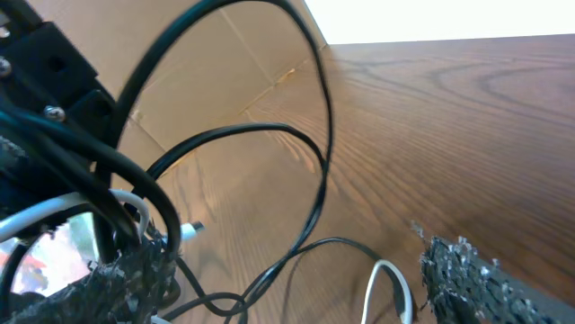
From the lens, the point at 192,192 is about 0.673 m away.
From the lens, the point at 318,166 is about 0.463 m away.
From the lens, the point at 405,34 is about 0.609 m away.
